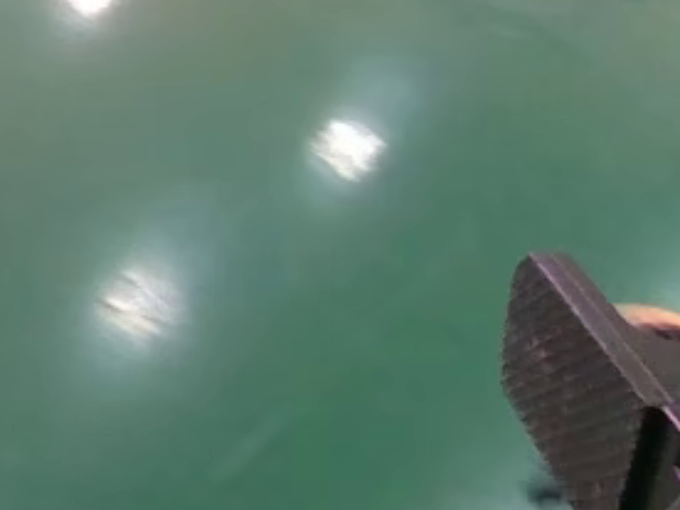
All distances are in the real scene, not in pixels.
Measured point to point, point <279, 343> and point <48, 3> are 1.02m apart.
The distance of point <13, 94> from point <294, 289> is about 0.66m.
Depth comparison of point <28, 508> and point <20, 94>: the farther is point <20, 94>.
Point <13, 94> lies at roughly 1.97m from the camera.
